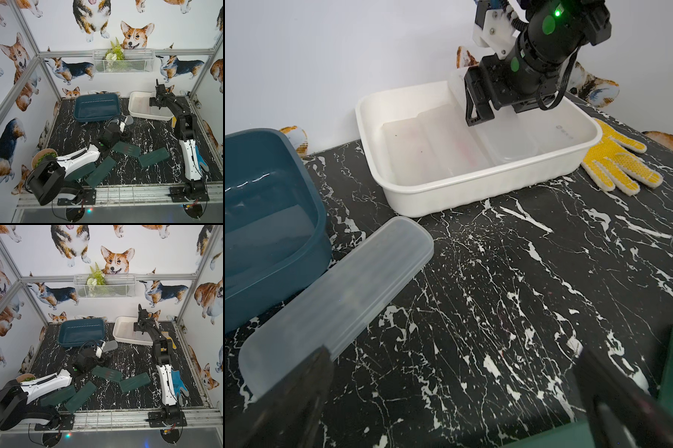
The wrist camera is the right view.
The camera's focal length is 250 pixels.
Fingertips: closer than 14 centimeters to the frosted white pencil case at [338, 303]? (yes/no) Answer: no
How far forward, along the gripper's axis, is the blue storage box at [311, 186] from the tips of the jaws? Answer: It's 21.6 centimeters.
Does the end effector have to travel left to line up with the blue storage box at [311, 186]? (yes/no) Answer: yes
